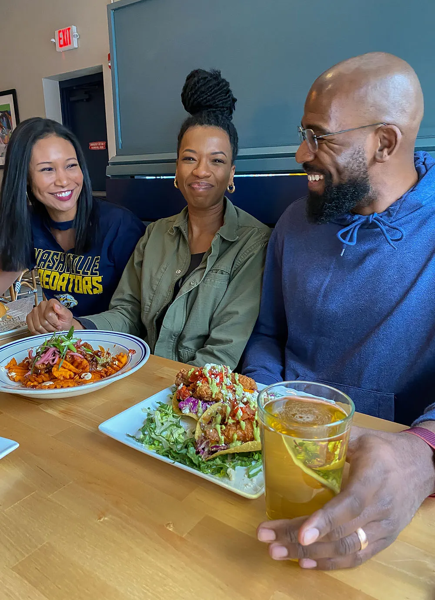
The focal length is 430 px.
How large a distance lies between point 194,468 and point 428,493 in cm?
35

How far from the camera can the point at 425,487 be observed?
0.61 m

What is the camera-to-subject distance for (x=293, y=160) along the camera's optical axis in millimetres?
1901

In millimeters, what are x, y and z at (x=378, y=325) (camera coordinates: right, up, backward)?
(444, -71, -1177)

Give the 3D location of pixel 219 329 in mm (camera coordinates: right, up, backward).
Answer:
(7, -100, -1438)

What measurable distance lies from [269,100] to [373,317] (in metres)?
1.30

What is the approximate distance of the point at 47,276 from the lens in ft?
6.52

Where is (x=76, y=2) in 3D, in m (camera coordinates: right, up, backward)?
(-1.43, 3.02, -4.33)

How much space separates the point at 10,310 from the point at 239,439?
51.8 inches

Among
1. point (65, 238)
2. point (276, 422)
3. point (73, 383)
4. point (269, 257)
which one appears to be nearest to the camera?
point (276, 422)

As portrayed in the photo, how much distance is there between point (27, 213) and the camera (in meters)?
1.96

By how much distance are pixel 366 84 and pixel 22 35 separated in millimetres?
5316

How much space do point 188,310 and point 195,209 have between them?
403mm

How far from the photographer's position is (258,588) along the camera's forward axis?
0.50 metres

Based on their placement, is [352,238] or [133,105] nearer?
[352,238]

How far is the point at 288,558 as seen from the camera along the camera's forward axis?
51cm

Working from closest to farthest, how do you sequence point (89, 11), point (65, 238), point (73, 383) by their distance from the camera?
point (73, 383)
point (65, 238)
point (89, 11)

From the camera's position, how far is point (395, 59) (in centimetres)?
114

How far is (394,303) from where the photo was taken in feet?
3.78

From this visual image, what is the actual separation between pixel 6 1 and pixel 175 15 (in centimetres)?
407

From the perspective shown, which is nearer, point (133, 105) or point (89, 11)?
point (133, 105)

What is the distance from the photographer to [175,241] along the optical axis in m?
1.68

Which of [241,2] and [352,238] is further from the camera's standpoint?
[241,2]
